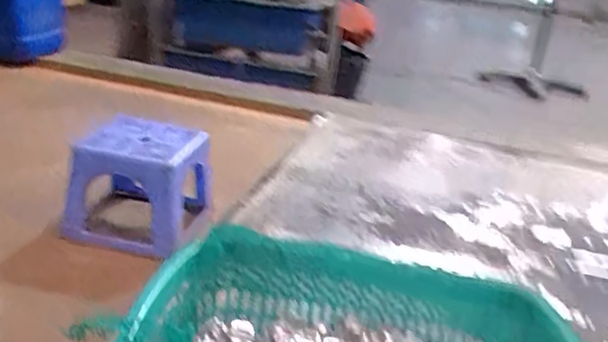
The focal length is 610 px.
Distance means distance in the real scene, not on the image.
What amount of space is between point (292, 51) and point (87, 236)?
161.6 cm

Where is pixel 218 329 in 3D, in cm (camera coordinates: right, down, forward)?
(-9.9, 18.3, 70.7)

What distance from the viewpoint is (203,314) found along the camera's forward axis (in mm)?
719

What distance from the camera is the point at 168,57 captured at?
8.562 feet

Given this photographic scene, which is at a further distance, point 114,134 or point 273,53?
point 273,53

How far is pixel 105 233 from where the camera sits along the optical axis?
4.239ft

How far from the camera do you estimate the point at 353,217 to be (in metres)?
1.23

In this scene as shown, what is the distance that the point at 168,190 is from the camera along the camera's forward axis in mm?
1235

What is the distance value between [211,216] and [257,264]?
0.76 metres

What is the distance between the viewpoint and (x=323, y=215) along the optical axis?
124.6cm

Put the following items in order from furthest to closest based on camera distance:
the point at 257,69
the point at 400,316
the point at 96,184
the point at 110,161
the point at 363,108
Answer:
the point at 257,69, the point at 363,108, the point at 96,184, the point at 110,161, the point at 400,316

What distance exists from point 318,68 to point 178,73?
641 mm

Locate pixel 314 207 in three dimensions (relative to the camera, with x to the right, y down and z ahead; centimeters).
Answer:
(2.1, 7.5, 126.5)

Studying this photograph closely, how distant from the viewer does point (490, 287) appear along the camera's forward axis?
0.72m

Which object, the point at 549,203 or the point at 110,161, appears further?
the point at 549,203

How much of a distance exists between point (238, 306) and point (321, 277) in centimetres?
11.5

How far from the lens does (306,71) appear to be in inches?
103.91

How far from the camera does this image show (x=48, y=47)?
257.1 centimetres

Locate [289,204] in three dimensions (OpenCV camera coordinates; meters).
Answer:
(-0.032, 0.072, 1.308)

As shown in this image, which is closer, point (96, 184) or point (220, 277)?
point (220, 277)

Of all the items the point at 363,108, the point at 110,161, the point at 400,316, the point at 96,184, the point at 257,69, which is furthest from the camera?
the point at 257,69

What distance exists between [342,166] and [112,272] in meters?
0.57

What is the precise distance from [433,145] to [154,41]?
4.932 ft
